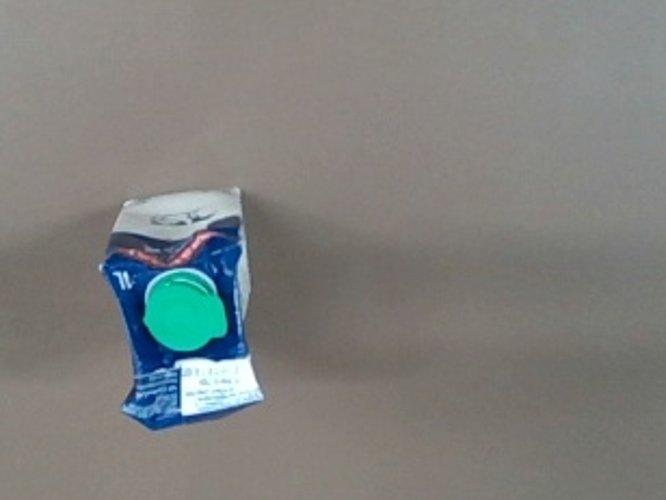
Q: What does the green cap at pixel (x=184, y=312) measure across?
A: Maybe 34 mm.
